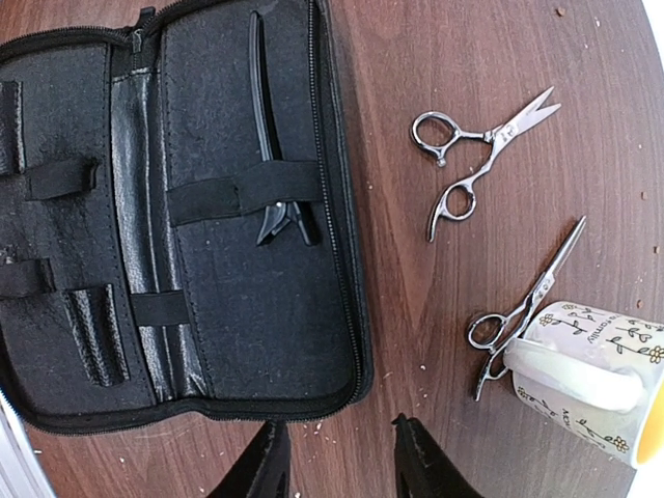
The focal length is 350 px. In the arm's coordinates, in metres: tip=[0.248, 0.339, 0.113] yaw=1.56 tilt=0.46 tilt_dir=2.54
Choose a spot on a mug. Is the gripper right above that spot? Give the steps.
Mug: at (586, 363)
Spot straight below the gripper: (300, 354)
Error right in the image ≈ 0.160 m
Error up in the image ≈ -0.020 m
Image right, in the arm's axes = (cos(yaw), sin(yaw)) = (cos(1.56), sin(1.56)) = (0.011, 1.000)
Image up, in the arm's axes = (-sin(yaw), cos(yaw)) = (-1.000, 0.011)
Move = error right · image right + error up · image up = 0.160 · (0.011, 1.000) + (-0.020) · (-1.000, 0.011) = (0.022, 0.160) m
Target = tip + move = (0.248, 0.339) + (0.022, 0.160) = (0.270, 0.499) m
Distance to move = √(0.022² + 0.160²) = 0.162 m
Lined up (within 0.02 m)? 0.162 ≥ 0.02, so no
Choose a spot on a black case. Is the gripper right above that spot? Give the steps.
Black case: at (146, 310)
Spot straight below the gripper: (300, 354)
Error right in the image ≈ -0.078 m
Error up in the image ≈ 0.021 m
Image right, in the arm's axes = (cos(yaw), sin(yaw)) = (cos(1.56), sin(1.56)) = (0.011, 1.000)
Image up, in the arm's axes = (-sin(yaw), cos(yaw)) = (-1.000, 0.011)
Move = error right · image right + error up · image up = -0.078 · (0.011, 1.000) + 0.021 · (-1.000, 0.011) = (-0.022, -0.078) m
Target = tip + move = (0.248, 0.339) + (-0.022, -0.078) = (0.226, 0.261) m
Distance to move = √((-0.022)² + (-0.078)²) = 0.081 m
Lined up (within 0.02 m)? 0.081 ≥ 0.02, so no
